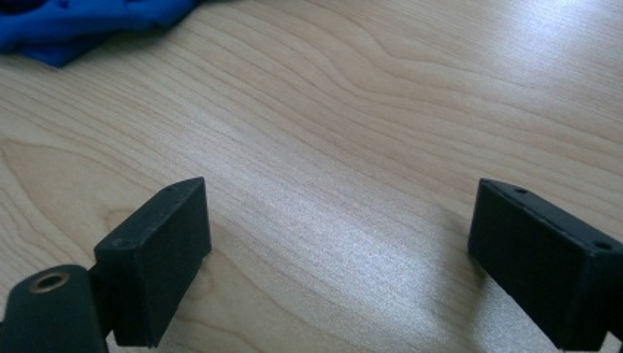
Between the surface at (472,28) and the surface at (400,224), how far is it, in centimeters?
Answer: My estimate is 10.8 cm.
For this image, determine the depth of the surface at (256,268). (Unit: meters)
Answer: Roughly 0.098 m.
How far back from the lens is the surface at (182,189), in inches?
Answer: Depth: 3.1 in.
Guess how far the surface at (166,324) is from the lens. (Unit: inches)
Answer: It's about 2.6 in away.
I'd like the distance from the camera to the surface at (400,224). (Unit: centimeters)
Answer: 10.4 cm or so.
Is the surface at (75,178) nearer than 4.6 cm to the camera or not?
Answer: no
